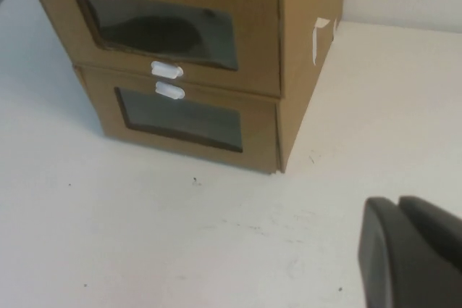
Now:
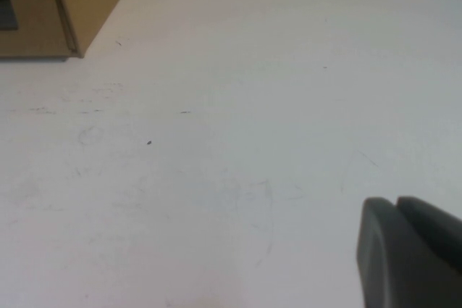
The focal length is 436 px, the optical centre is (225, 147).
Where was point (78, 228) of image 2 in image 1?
out of view
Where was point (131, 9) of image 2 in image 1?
[320, 112]
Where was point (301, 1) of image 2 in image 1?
out of view
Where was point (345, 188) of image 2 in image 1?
out of view
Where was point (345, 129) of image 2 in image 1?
out of view
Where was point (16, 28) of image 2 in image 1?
[241, 151]
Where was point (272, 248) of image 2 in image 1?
out of view
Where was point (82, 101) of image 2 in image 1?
[286, 226]
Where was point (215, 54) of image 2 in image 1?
[394, 191]
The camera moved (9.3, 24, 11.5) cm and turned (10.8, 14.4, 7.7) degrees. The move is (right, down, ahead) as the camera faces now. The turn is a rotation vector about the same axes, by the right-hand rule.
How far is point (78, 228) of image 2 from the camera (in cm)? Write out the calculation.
Match in image 1: out of view, so can't triangulate
Depth ≈ 29.1 cm
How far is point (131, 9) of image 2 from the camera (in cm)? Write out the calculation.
Match in image 1: (320, 112)
Lens distortion: small
With the camera's turn undone = (320, 112) rotated by (-10.8, -14.4, -7.7) degrees = (209, 190)
Parallax in y = 190 − 9 = 181 px
Pixels from centre = 190 − 147 = 43 px
Depth = (focal length × move down − pixels from centre × move ahead) ÷ parallax = (436 × 24 − 43 × 11.5) ÷ 181 = (10464 − 494.5) ÷ 181 = 9969.5 ÷ 181 = 55.1 cm
